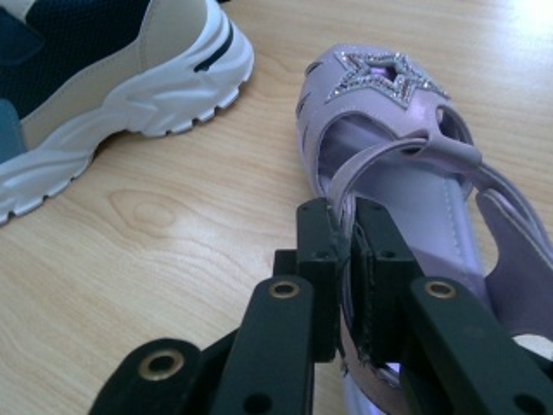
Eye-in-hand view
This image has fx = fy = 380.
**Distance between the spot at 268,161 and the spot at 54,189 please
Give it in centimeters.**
The vector from the spot at 268,161 to the spot at 54,189 has a length of 11.8 centimeters.

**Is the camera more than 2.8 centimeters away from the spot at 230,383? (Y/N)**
Y

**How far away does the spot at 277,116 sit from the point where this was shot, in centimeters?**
The distance between the lens and the spot at 277,116 is 21.5 centimeters.

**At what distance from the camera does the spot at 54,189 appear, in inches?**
The range from the camera to the spot at 54,189 is 8.4 inches.

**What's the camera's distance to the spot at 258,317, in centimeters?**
Seen from the camera, the spot at 258,317 lies at a depth of 6.5 centimeters.

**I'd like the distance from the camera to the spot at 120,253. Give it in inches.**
Looking through the camera, the spot at 120,253 is about 7.2 inches away.

